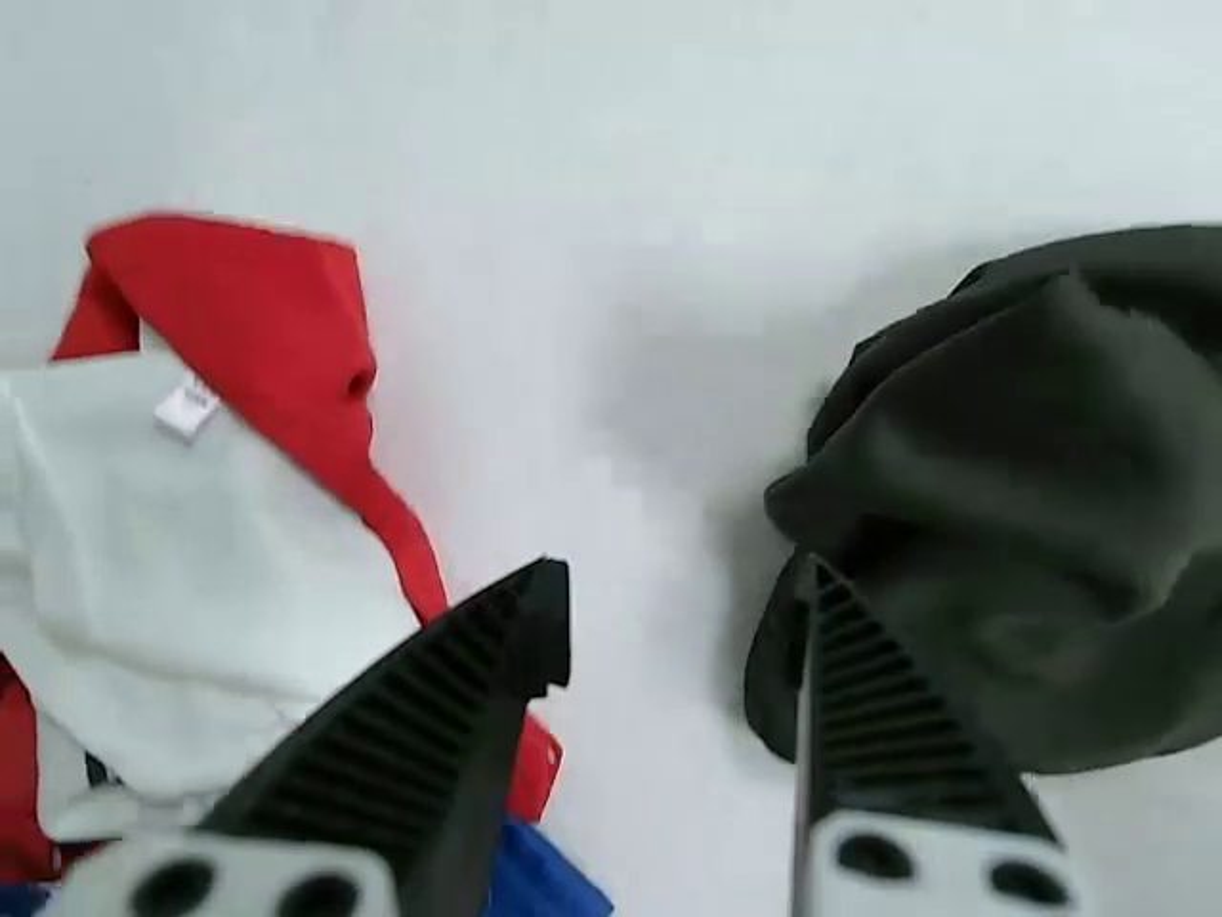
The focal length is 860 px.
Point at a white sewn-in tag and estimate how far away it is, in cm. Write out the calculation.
Location: (184, 411)
Edge pixels: (168, 431), (207, 387)
Apparent size = √((207 - 168)² + (431 - 387)²) = 59 px
Actual size ≈ 1.7 cm
Distance from the camera = focal length × actual size / apparent size = 860 × 1.7 / 59 = 24.8 cm
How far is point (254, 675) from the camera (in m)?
0.227
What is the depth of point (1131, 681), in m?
0.220
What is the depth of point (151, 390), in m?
0.255
